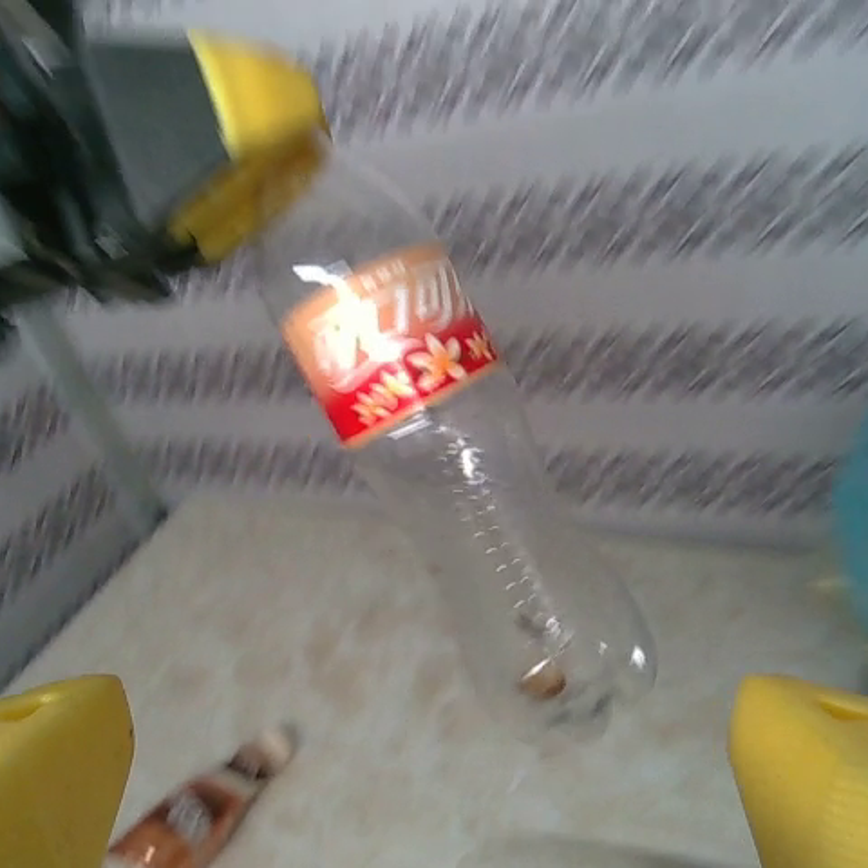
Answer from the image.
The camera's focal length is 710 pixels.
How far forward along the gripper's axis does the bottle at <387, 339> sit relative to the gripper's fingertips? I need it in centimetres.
13.4
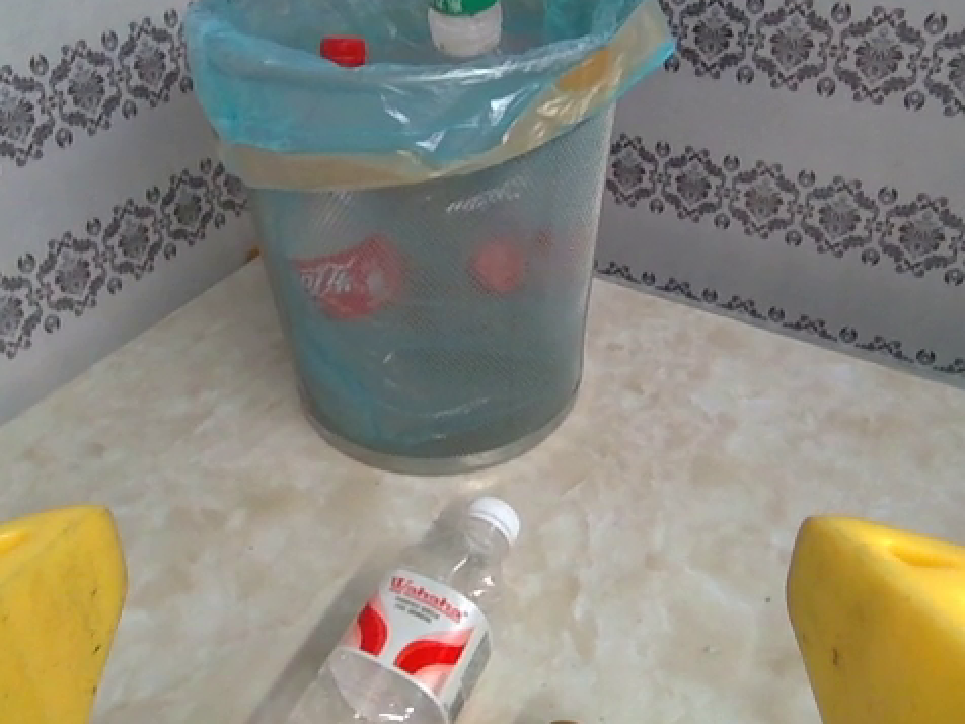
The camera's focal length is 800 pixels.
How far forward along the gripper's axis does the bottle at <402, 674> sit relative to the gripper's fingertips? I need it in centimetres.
16.6
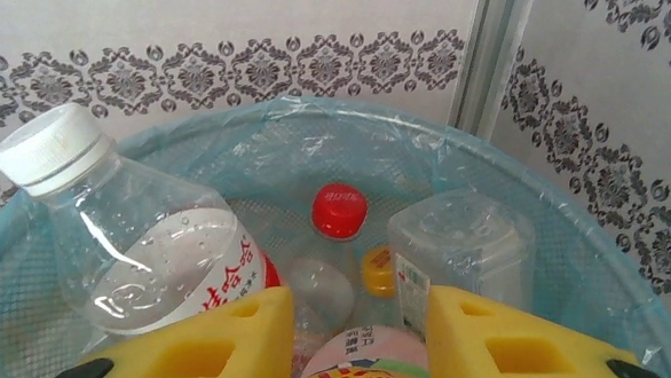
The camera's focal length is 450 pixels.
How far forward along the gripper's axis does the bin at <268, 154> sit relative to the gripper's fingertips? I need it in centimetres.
15.1
